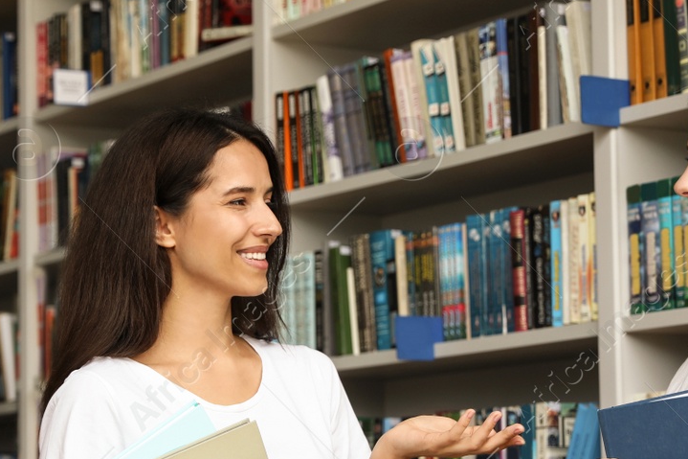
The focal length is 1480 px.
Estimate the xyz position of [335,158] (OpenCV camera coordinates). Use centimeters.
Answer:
(-2, -15, 317)

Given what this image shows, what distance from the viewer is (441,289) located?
294 cm

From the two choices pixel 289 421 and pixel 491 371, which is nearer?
pixel 289 421

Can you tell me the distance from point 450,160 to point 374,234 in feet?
0.80

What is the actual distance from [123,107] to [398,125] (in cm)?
113

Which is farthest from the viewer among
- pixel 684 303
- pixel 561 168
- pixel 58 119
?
pixel 58 119

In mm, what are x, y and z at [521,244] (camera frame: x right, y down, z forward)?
(329, 30, 2797)

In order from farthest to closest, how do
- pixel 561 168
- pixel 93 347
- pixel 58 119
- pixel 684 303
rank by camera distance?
pixel 58 119
pixel 561 168
pixel 684 303
pixel 93 347

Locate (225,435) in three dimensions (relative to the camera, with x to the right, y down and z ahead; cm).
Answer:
(-12, 21, 147)

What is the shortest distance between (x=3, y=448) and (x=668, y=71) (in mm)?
2592

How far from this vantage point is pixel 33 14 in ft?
13.1

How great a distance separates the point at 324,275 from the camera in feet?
10.3

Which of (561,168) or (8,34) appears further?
(8,34)

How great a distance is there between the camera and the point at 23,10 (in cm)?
399

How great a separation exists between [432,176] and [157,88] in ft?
3.21

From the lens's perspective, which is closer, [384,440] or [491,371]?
[384,440]

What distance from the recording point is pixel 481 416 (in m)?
3.05

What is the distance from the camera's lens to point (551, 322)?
2735 millimetres

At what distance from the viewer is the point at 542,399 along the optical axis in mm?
3119

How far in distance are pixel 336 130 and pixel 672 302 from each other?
0.92m

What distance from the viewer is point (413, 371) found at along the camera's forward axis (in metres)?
3.25

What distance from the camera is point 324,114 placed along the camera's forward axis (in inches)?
126

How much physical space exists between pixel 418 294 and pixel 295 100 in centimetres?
56
